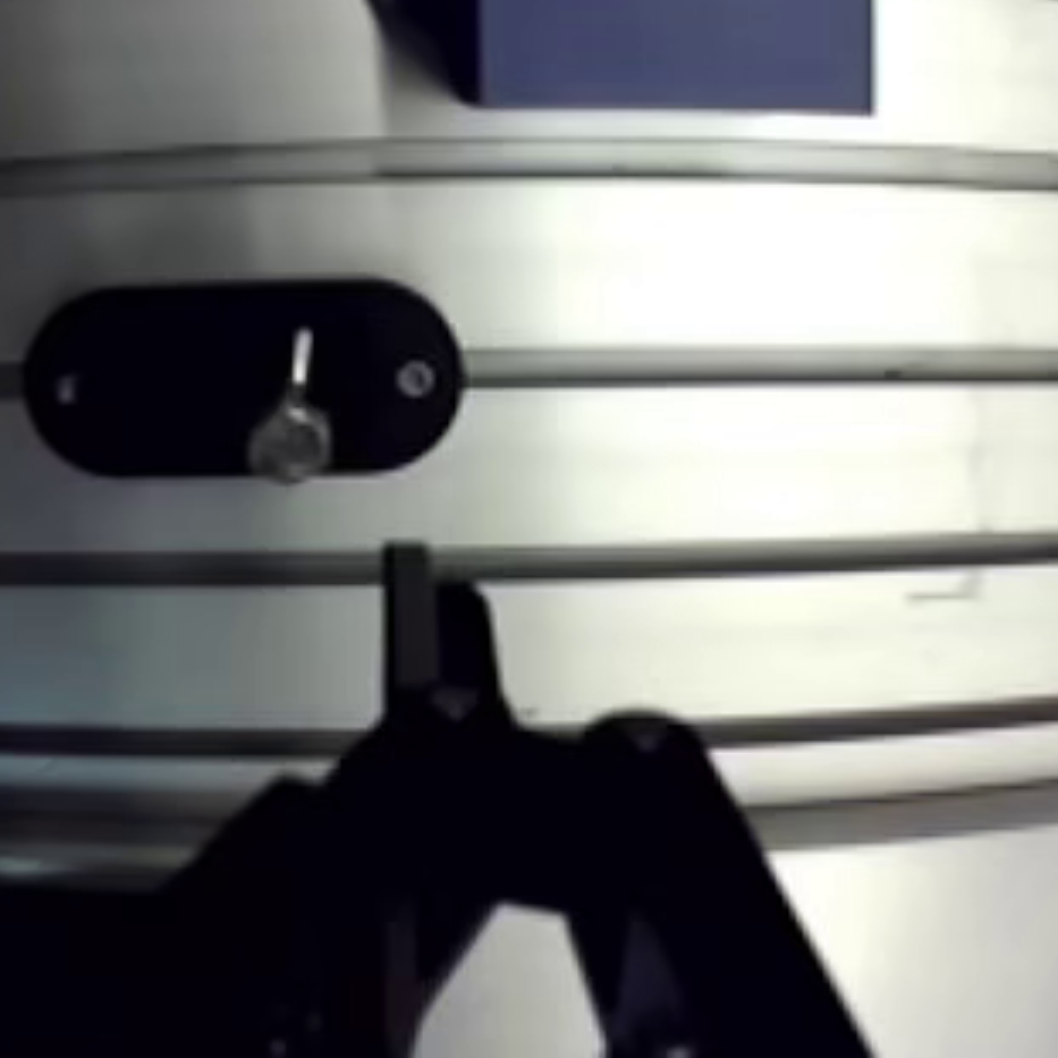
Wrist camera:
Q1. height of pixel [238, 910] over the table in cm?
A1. 22.5

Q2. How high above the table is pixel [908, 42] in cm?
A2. 0.0

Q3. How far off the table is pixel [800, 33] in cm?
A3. 7.0

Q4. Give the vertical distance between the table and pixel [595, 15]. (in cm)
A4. 6.9

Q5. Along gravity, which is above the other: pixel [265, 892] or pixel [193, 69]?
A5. pixel [265, 892]

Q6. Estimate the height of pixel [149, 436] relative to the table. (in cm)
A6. 1.6

